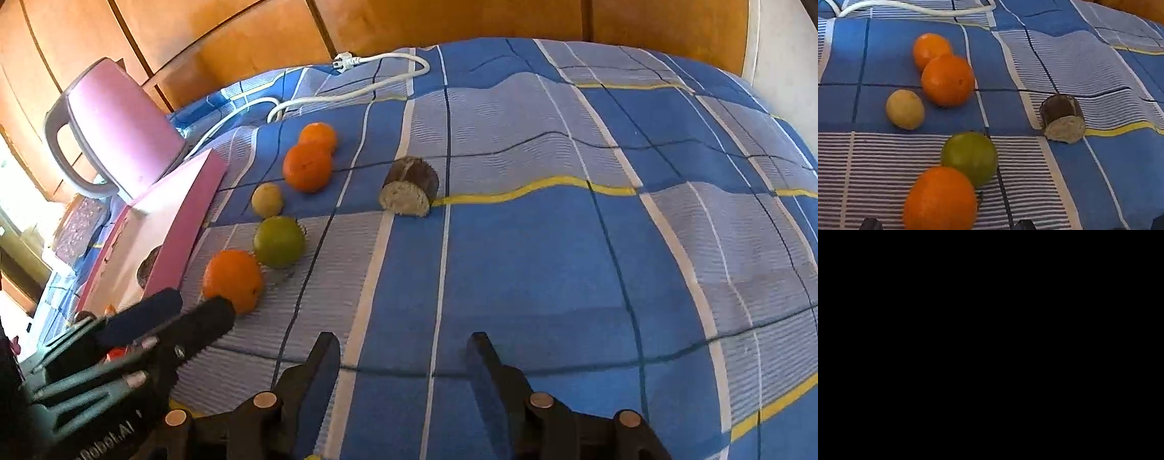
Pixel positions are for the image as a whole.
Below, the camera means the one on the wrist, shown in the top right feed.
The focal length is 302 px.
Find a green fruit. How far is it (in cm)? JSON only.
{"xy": [969, 158], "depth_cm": 16.3}
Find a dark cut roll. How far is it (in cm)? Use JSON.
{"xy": [1063, 117], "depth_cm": 19.8}
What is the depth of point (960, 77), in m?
0.209
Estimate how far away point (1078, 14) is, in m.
0.387
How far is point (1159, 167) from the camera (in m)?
0.204
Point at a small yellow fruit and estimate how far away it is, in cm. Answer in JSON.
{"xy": [904, 108], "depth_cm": 19.5}
